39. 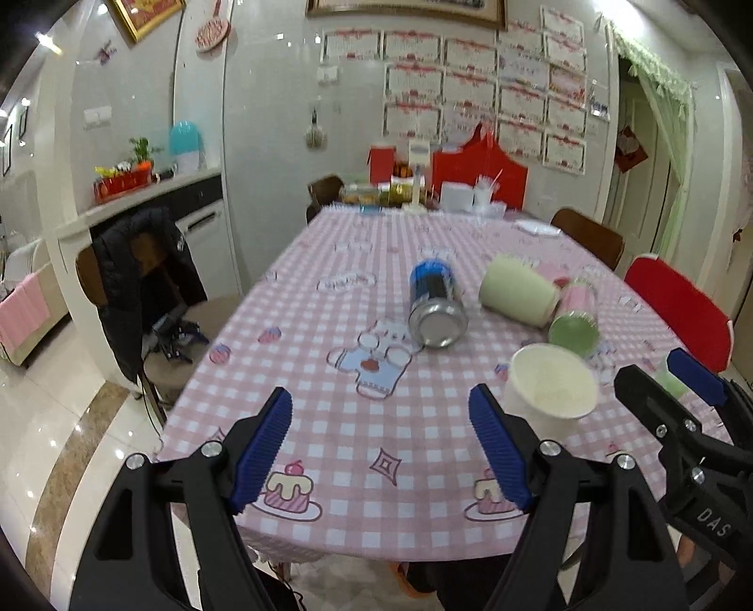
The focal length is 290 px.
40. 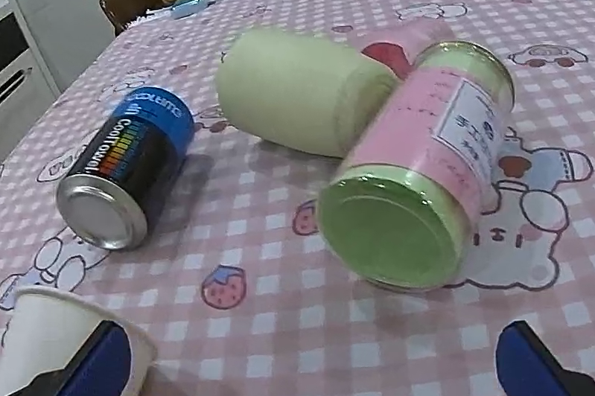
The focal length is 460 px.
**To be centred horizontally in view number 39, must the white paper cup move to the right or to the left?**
Left.

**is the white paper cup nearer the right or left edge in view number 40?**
Left.

